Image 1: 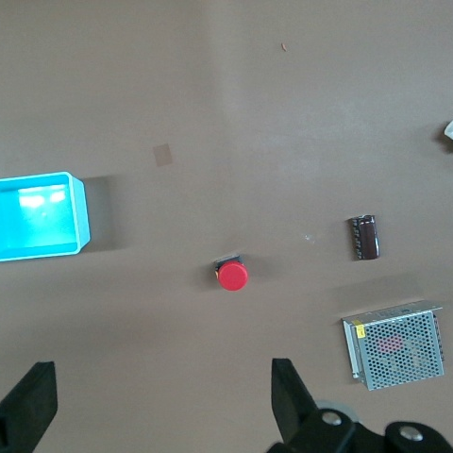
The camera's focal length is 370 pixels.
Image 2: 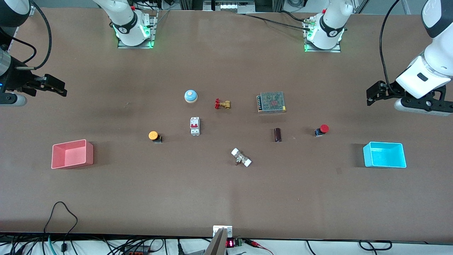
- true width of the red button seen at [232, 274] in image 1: 4 centimeters
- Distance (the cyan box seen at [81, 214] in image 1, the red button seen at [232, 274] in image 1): 22 centimeters
